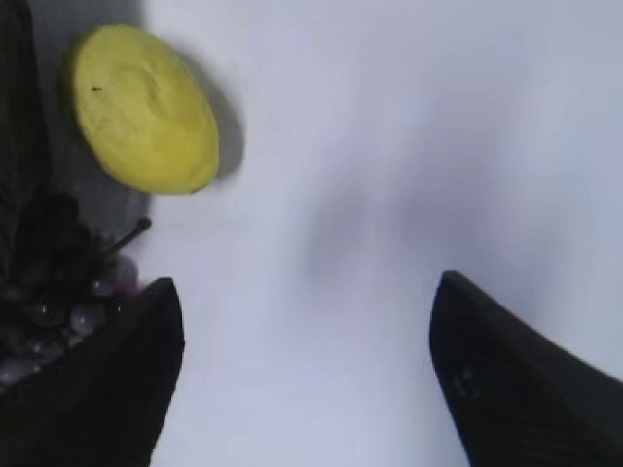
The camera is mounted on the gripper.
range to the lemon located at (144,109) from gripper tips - 122 mm
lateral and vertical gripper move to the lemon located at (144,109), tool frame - left by 65 mm; up by 32 mm
